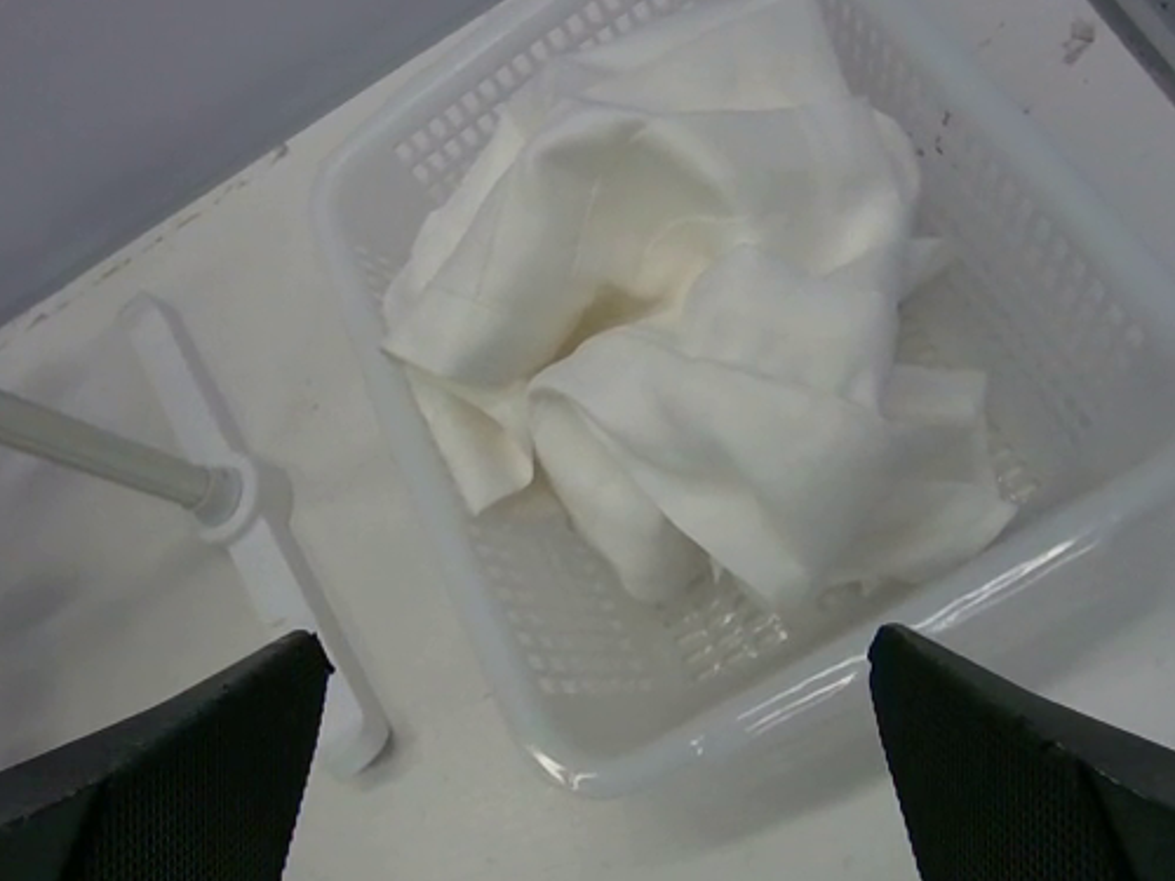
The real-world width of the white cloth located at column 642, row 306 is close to 8.8 inches.
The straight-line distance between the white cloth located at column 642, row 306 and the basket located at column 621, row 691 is 6.2 inches.
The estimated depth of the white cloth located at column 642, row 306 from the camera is 15.0 inches.
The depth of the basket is 14.9 inches.
